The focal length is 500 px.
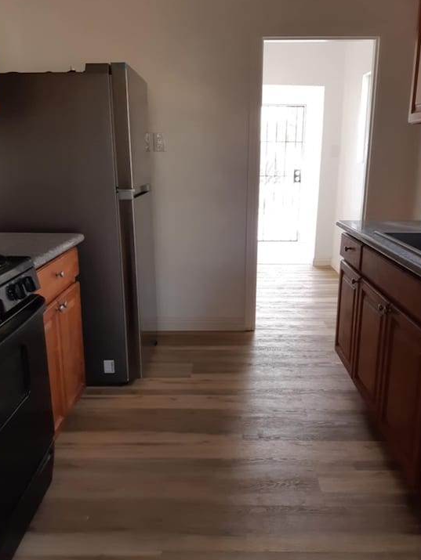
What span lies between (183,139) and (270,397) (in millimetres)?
1840

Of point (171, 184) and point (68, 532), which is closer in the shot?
point (68, 532)

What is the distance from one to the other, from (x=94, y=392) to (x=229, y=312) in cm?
130

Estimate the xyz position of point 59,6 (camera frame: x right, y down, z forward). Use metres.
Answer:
(-0.96, -1.74, 3.21)

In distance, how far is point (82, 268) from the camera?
8.67 feet

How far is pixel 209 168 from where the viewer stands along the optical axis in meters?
3.47

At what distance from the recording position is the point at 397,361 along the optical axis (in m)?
1.92

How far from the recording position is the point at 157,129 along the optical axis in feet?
11.2

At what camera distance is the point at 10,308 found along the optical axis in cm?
160

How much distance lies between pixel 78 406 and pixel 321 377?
140cm

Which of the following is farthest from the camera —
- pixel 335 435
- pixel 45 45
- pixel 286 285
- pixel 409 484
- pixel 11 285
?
pixel 286 285

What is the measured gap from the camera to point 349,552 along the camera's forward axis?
64.6 inches

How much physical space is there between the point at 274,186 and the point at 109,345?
4884 mm

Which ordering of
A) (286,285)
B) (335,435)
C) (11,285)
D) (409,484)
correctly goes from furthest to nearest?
(286,285) → (335,435) → (409,484) → (11,285)

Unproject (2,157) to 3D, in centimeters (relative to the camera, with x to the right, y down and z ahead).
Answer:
(-105, -62, 253)

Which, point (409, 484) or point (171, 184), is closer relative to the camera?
point (409, 484)

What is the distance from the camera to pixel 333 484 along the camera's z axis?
6.52ft

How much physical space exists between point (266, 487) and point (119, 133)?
1788mm

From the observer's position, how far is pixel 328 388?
2794 millimetres

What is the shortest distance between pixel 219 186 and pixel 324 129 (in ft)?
7.79

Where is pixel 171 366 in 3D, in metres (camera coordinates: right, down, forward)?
(-0.25, 0.54, 3.12)

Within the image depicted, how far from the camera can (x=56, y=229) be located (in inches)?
103

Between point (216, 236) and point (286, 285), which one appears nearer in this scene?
point (216, 236)
